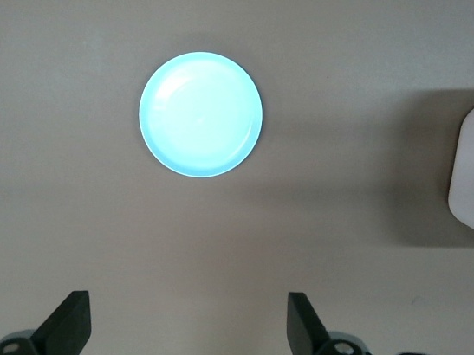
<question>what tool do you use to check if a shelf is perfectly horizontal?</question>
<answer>a spirit level</answer>
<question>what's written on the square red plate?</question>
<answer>the plate is actually round and light blue, and there's no writing visible on it.</answer>
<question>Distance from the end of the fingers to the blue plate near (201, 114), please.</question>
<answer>Something like 0.390 metres.</answer>
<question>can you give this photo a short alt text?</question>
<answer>a gripper's view looking down at a plain grayish surface with a round, pale blue dish and the edge of a white object at the right.</answer>
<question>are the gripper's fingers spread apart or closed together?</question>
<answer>spread apart</answer>
